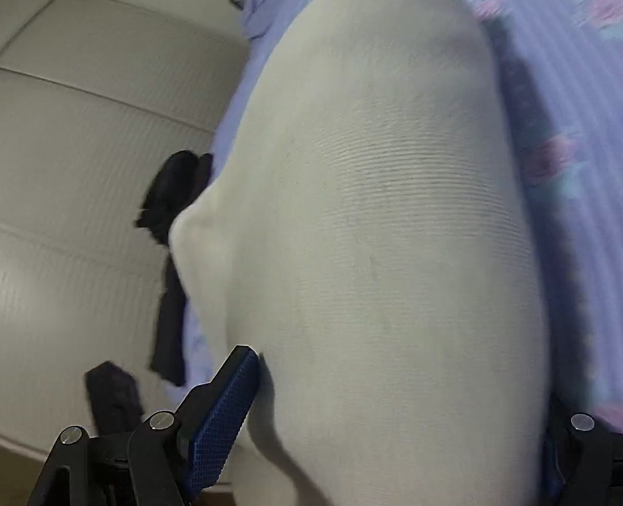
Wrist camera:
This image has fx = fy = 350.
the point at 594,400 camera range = 2.5 in
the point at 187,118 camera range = 79.6 in
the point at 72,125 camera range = 64.4 in
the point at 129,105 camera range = 73.2 in
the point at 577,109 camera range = 3.1 in
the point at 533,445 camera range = 2.4 in
